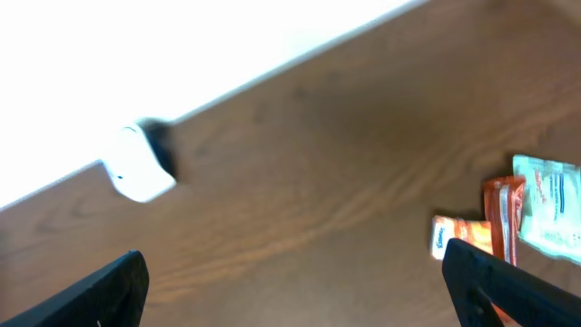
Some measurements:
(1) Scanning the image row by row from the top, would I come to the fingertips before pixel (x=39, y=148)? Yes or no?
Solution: no
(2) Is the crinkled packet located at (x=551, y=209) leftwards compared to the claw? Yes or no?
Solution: no
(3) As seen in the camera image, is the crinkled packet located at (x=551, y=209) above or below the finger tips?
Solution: above
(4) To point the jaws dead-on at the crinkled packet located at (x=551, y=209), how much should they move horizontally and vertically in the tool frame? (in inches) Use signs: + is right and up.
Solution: (12.8, -5.2)
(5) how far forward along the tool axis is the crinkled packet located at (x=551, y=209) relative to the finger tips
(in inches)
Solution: 9.2
